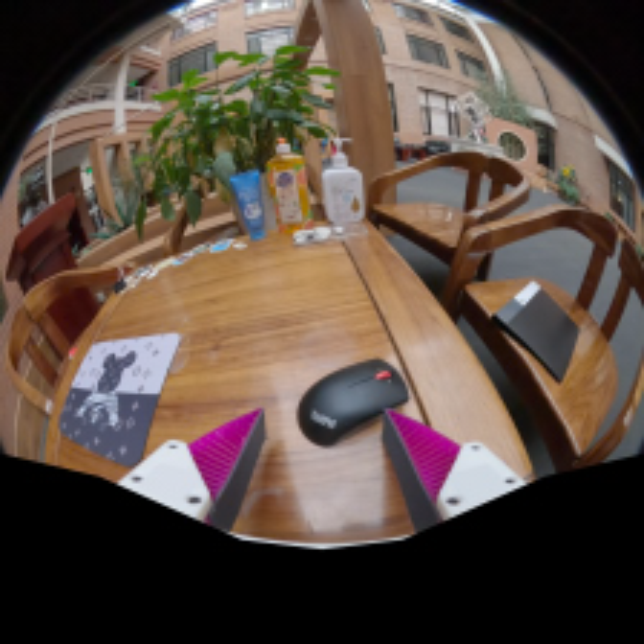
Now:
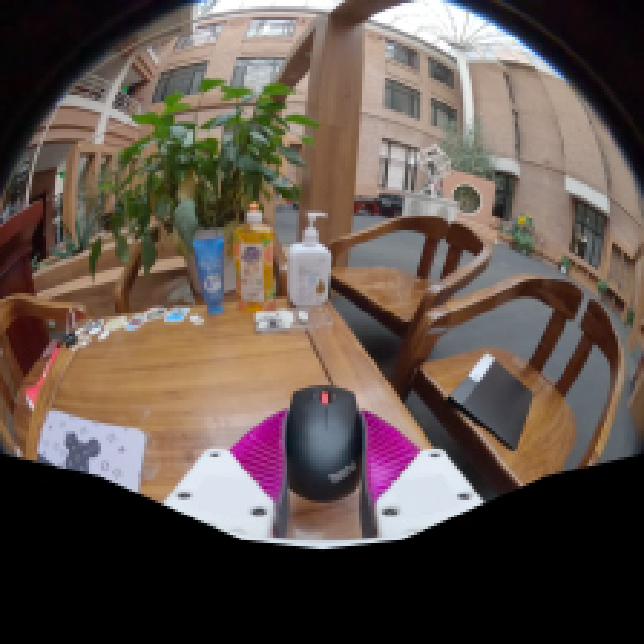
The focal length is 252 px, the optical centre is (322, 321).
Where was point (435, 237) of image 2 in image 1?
[477, 172]
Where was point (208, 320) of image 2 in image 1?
[251, 244]
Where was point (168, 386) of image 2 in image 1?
[208, 296]
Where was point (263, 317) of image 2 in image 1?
[300, 234]
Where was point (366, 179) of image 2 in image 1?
[410, 127]
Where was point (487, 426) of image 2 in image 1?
[533, 351]
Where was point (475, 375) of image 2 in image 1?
[521, 298]
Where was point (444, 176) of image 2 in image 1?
[485, 122]
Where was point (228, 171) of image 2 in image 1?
[259, 122]
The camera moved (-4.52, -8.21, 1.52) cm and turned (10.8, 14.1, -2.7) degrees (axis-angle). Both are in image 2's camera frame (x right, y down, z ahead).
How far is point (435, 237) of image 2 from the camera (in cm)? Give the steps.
Same point in image 1: (477, 172)
Lens distortion: too large to triangulate
Depth ~ 125.0 cm
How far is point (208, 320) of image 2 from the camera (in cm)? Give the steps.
Same point in image 1: (251, 244)
Lens distortion: too large to triangulate
Depth ~ 48.2 cm
